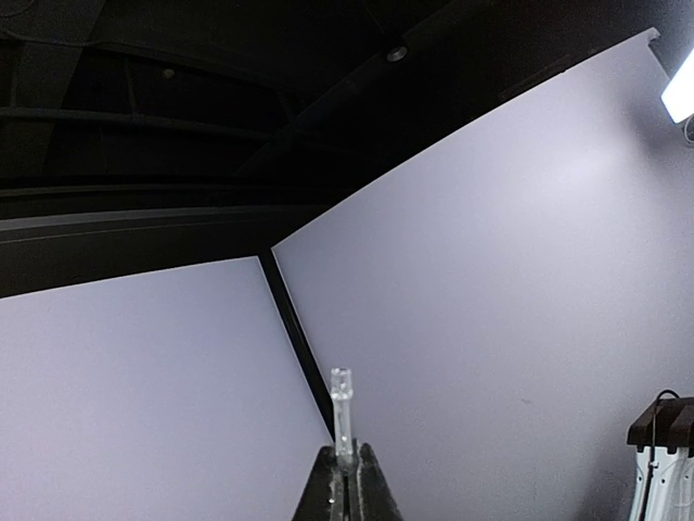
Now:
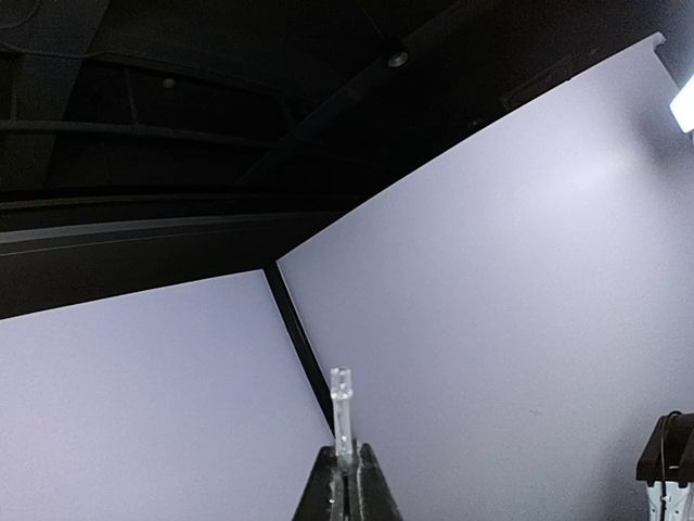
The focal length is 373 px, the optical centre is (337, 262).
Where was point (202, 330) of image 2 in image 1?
[196, 315]
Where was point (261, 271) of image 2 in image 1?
[256, 258]
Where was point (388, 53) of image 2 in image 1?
[388, 48]
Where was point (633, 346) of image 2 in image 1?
[625, 338]
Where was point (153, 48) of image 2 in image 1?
[153, 38]
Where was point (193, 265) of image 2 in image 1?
[189, 256]
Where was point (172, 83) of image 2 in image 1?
[172, 73]
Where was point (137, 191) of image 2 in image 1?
[134, 181]
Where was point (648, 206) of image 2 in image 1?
[641, 199]
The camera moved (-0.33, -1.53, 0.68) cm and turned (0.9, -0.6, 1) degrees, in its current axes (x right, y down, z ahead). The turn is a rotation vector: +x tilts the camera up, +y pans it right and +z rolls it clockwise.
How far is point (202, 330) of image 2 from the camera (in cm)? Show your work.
In image 1: (196, 315)
Lens distortion: too large to triangulate
Depth ≈ 78.0 cm
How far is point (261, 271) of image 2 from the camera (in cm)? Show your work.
In image 1: (256, 258)
Lens distortion: small
Corrected for the turn = (256, 258) rotated by (-0.9, 0.6, -1) degrees = (260, 265)
Disparity in y = 265 - 271 = -6 px, too small to triangulate
Depth ≈ 98.6 cm
